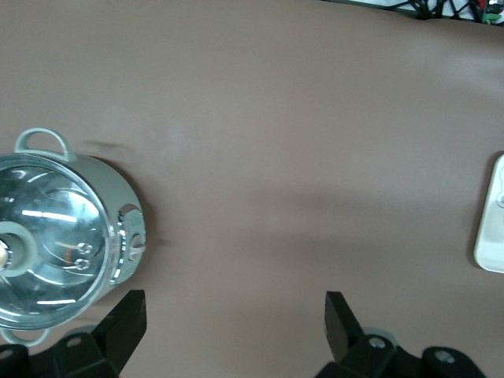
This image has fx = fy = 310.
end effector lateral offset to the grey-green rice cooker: left by 27.6 centimetres
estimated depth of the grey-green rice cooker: 47.6 centimetres
